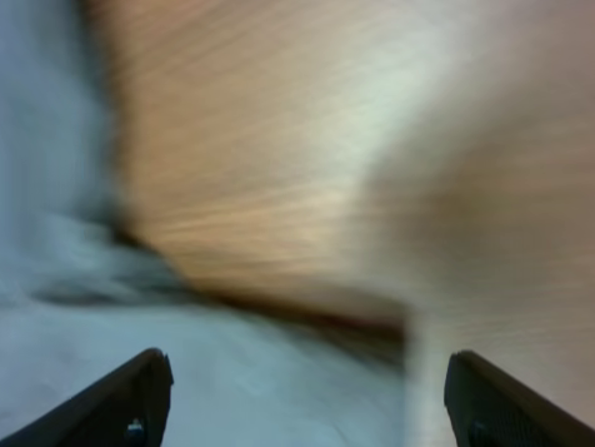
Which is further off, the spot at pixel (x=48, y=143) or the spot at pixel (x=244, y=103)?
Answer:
spot at pixel (x=48, y=143)
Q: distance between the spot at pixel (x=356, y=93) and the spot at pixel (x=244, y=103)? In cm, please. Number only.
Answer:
6
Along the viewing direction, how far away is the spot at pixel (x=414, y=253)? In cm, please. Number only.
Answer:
22
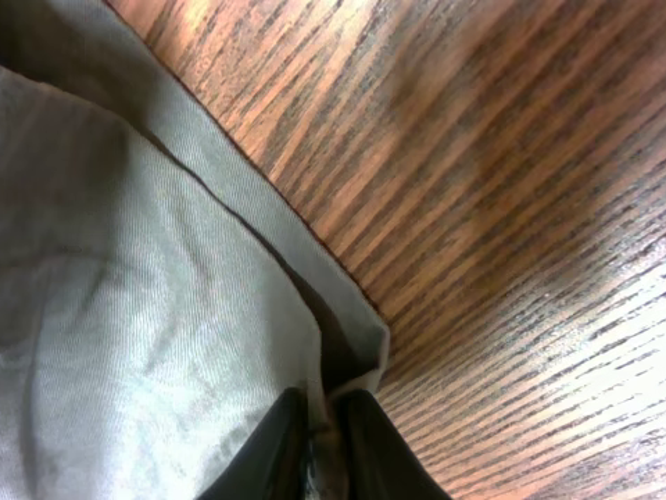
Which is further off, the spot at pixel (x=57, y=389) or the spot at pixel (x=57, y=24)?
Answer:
spot at pixel (x=57, y=389)
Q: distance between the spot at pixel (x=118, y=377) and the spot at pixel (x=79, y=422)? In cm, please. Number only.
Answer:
2
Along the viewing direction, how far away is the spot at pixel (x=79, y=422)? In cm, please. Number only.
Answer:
11
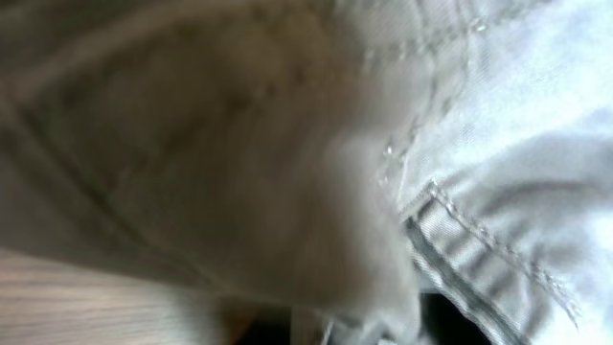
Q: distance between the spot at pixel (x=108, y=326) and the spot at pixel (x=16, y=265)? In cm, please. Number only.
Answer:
3
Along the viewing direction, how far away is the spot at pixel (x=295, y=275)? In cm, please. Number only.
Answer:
10
